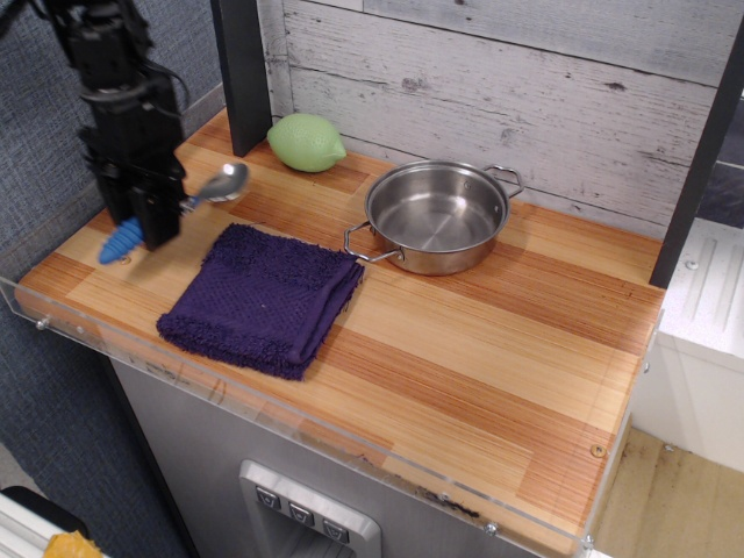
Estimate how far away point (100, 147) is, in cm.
45.9
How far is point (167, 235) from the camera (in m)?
0.484
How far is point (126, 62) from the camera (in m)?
0.412
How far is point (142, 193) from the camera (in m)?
0.445
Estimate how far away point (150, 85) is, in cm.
43.3
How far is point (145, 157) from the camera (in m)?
0.448
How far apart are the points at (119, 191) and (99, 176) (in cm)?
1.7
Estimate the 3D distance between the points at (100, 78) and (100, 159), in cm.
7.5
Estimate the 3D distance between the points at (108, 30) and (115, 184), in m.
0.110
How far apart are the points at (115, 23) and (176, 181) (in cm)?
9.6
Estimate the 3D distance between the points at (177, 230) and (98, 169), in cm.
6.4
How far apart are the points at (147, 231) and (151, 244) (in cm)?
1.1
